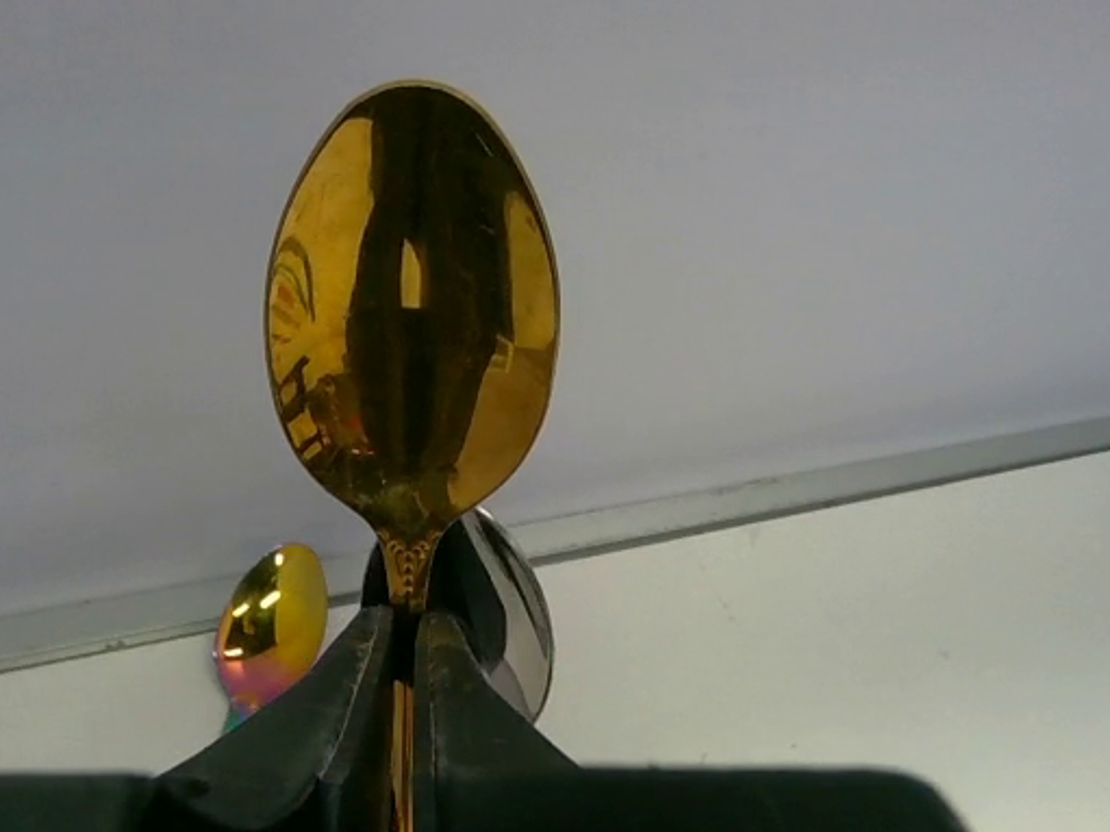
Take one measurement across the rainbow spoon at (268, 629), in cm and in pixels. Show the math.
Actual size ≈ 5.7 cm
Endpoints: (220, 678), (323, 576)
Apparent size = sqrt((323 - 220)^2 + (678 - 576)^2) = 145 px
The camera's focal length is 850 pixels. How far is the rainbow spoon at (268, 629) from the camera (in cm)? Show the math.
Distance = focal length * actual size / apparent size = 850 * 5.7 / 145 = 33.4 cm
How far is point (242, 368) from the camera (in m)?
0.302
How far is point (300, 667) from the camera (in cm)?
33.5
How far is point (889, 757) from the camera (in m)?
0.350
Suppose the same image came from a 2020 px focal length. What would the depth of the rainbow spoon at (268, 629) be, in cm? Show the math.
Distance = focal length * actual size / apparent size = 2020 * 5.7 / 145 = 79.4 cm
